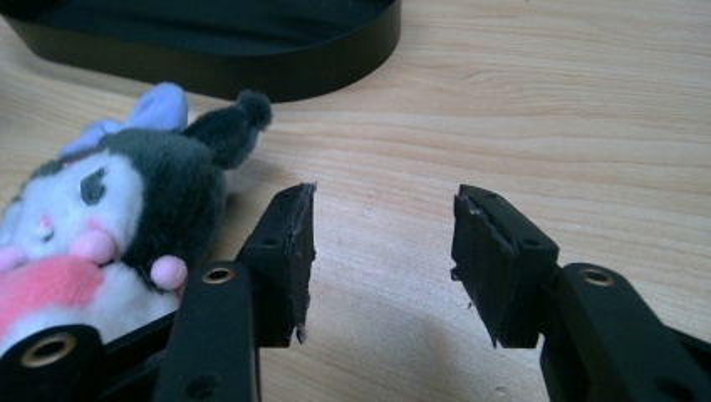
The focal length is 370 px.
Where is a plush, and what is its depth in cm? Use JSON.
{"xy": [111, 216], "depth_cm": 10.2}
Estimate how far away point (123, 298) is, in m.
0.096
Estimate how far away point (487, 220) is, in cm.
8.3
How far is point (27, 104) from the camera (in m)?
0.220
